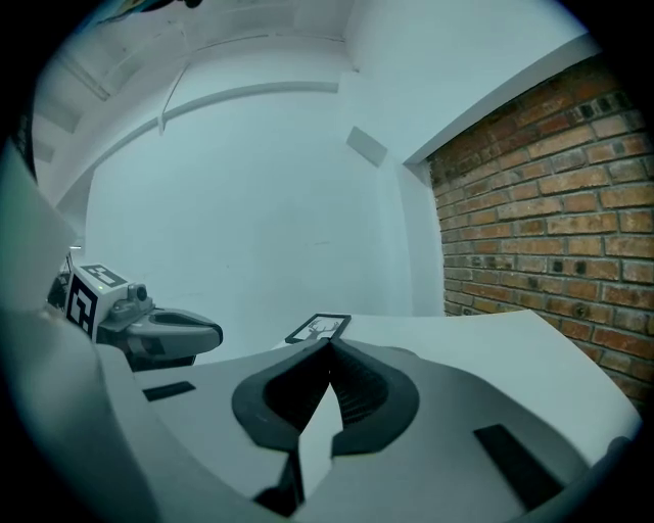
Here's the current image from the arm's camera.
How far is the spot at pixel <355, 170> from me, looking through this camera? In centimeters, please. I'd say 76.8 centimeters.
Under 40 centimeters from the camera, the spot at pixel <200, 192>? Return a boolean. False
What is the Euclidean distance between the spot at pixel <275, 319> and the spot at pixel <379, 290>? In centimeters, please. The distance is about 55.4 centimeters.
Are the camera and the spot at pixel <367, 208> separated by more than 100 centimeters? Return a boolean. False
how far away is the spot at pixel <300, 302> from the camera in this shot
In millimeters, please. The depth is 725 millimeters.
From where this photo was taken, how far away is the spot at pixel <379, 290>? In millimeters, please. Somewhere near 797 millimeters.
